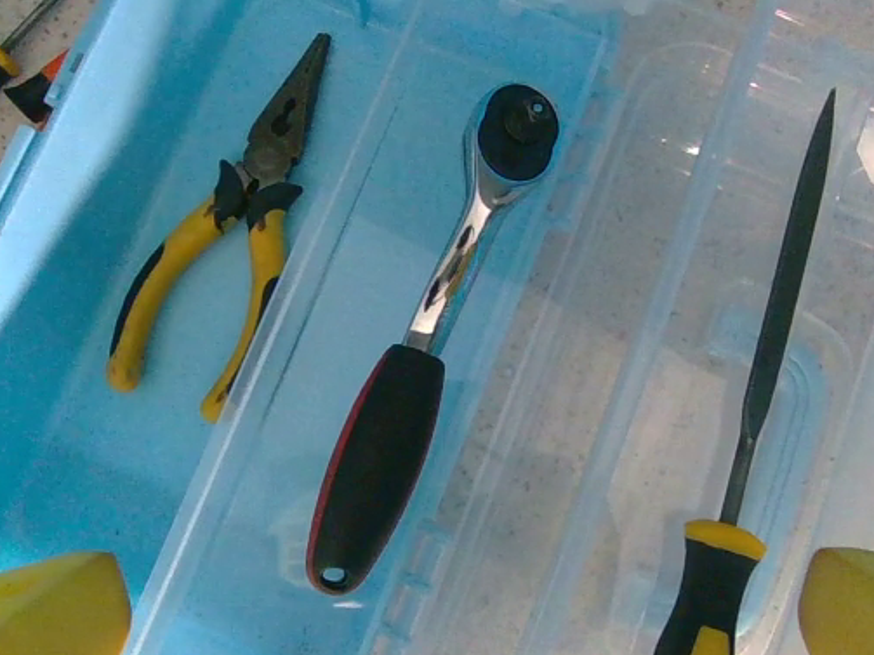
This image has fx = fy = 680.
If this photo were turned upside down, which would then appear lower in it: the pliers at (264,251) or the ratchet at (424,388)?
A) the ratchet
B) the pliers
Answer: B
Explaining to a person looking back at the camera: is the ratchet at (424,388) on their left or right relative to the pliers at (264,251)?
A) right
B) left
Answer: B
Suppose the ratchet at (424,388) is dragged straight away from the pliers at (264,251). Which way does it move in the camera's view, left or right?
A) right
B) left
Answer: A
